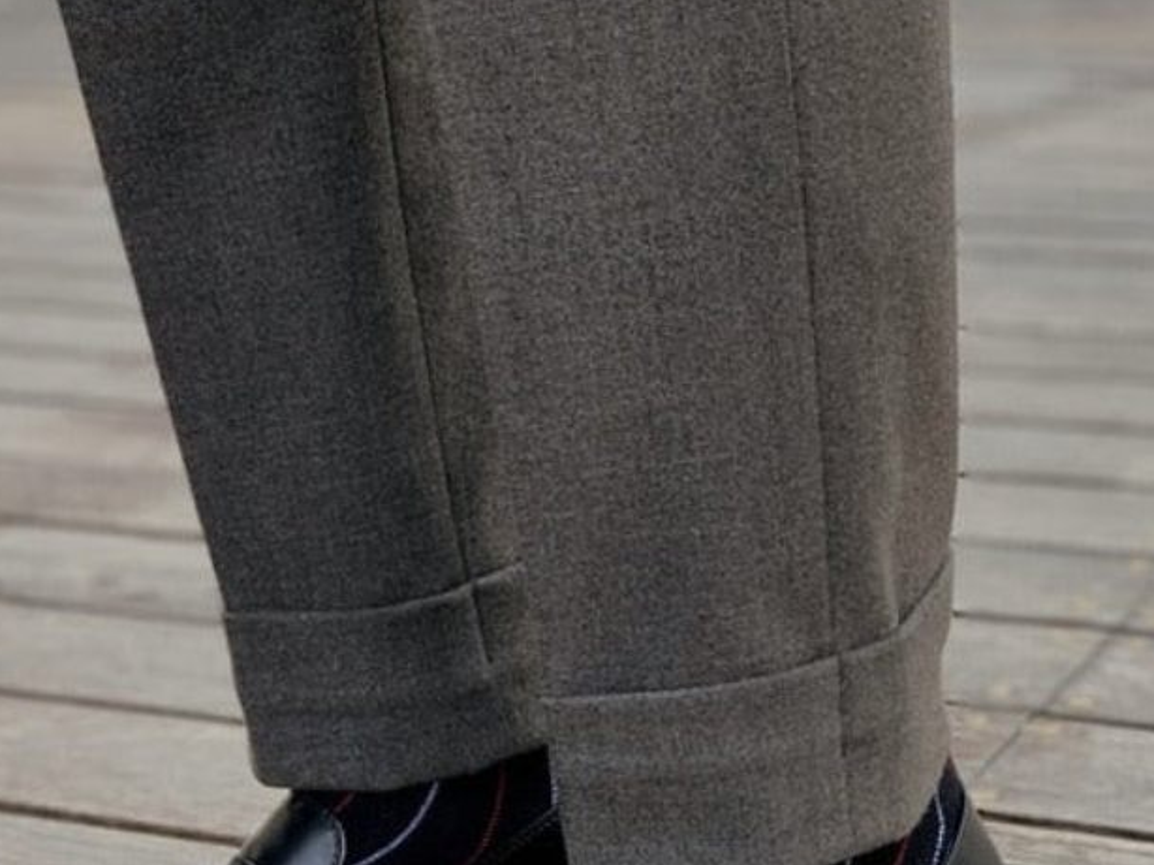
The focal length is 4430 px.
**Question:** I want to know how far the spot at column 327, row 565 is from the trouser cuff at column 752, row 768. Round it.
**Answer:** 0.2 metres

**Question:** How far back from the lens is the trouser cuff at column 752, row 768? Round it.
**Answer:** 1.5 metres

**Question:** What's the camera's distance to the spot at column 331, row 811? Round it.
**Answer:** 1.6 metres

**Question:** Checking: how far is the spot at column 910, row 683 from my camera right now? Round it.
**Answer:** 1.5 metres

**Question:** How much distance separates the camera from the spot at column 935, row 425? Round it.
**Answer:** 1.5 metres

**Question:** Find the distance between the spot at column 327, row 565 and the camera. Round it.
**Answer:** 1.6 metres

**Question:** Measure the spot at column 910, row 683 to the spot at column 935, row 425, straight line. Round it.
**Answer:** 0.1 metres

